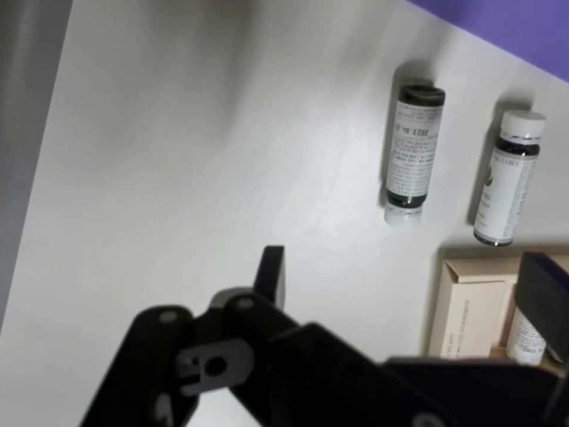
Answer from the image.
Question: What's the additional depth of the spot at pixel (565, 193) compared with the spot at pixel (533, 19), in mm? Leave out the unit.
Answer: 47

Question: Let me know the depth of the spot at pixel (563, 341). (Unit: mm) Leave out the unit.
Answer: 119

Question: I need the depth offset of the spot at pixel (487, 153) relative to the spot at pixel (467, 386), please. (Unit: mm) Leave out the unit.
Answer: 166

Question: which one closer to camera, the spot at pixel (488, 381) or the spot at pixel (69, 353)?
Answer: spot at pixel (488, 381)

